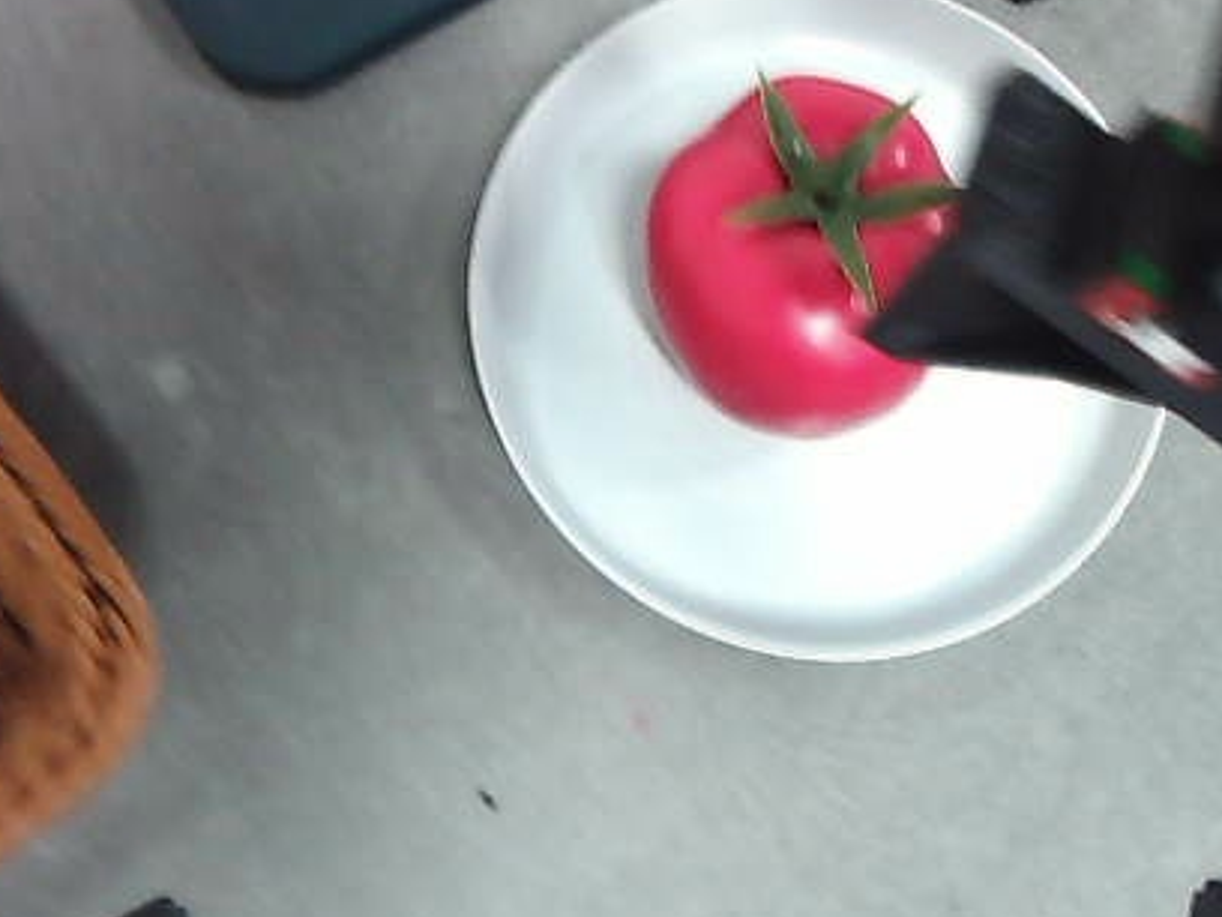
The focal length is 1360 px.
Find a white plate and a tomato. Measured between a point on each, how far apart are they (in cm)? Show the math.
White plate: pixel (909, 531), depth ≈ 36.5 cm
Tomato: pixel (765, 301), depth ≈ 32.2 cm
Offset in the image plane ≈ 6.6 cm
Depth offset = 36.5 - 32.2 = 4.3 cm
Total distance = √(offset in the image plane² + depth offset²) = √(6.6² + 4.3²) = 7.9 cm
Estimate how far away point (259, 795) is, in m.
0.339
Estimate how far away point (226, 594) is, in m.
0.346
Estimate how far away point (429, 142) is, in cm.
36.9
